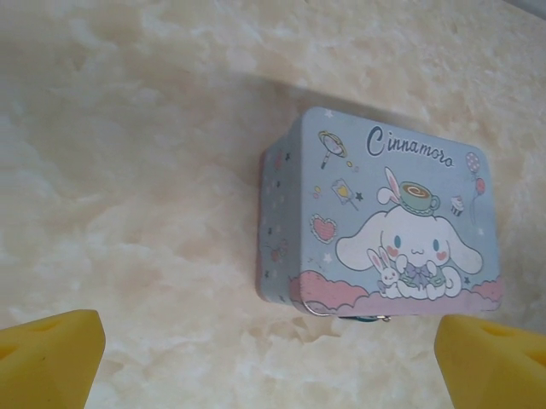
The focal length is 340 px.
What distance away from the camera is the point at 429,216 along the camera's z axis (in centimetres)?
23.4

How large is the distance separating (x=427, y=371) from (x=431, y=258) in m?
0.14

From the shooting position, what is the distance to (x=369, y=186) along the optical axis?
0.713 ft

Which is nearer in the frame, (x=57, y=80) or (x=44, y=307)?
(x=44, y=307)

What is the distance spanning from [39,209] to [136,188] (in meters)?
0.06

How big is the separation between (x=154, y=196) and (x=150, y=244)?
0.110 feet

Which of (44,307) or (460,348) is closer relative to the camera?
(460,348)

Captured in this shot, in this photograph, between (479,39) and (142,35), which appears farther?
(479,39)

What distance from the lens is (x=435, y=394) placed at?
300mm

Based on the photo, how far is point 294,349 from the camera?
0.26 m

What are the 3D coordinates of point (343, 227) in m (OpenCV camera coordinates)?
(0.046, 0.012, 0.204)

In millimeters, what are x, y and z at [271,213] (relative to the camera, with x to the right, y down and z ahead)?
(3, 4, 239)

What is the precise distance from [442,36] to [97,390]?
19.54 inches

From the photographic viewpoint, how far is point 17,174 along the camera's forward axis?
206mm

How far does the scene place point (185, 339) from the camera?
0.23 meters

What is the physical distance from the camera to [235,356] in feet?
0.78

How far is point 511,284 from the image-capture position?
0.37 meters
